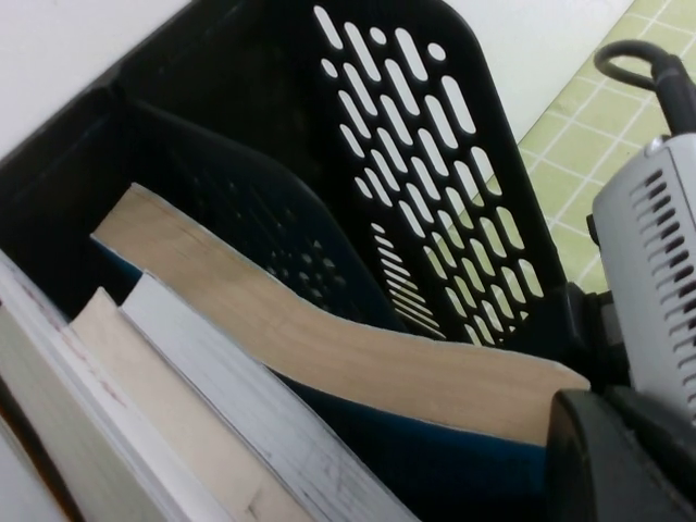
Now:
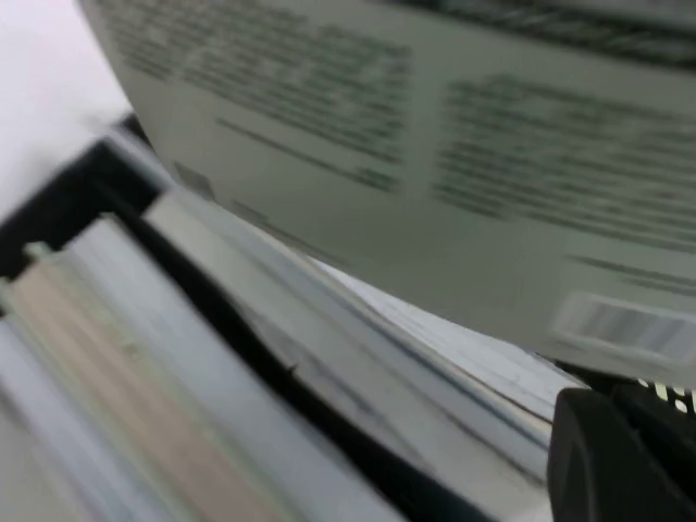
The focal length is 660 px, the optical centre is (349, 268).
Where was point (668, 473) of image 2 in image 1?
on the gripper
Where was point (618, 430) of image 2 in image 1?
on the gripper
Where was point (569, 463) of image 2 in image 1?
on the gripper
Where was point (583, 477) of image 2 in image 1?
on the gripper
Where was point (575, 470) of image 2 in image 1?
on the gripper
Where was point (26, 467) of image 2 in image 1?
out of view
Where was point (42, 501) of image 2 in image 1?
out of view
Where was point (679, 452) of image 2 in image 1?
on the gripper
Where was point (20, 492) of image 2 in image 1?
out of view
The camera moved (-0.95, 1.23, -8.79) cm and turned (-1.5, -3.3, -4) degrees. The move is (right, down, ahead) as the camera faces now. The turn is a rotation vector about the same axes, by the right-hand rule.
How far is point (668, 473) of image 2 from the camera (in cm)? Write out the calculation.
Match in image 1: it moves with the camera, so can't triangulate
Depth by eye ≈ 8.7 cm
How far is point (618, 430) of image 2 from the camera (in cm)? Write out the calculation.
Match in image 1: it moves with the camera, so can't triangulate
Depth by eye ≈ 9.6 cm
